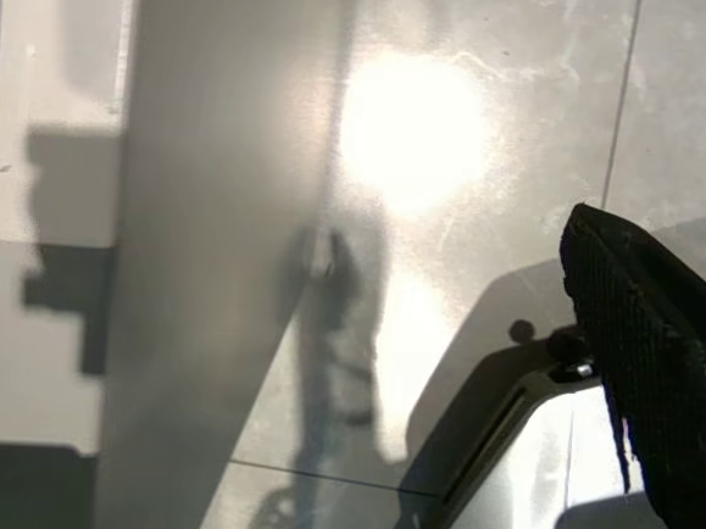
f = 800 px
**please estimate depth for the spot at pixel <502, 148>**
87.7 centimeters

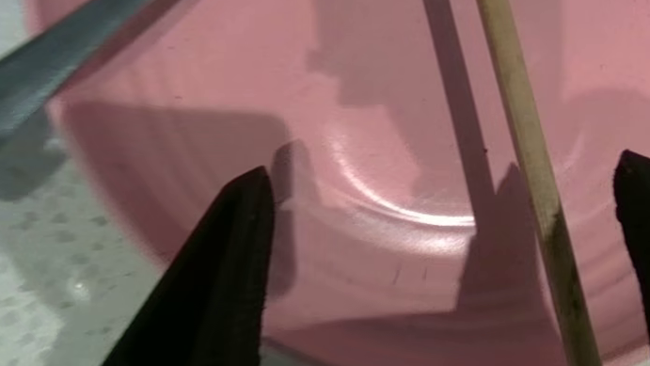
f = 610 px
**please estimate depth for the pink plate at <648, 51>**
17.4 centimeters

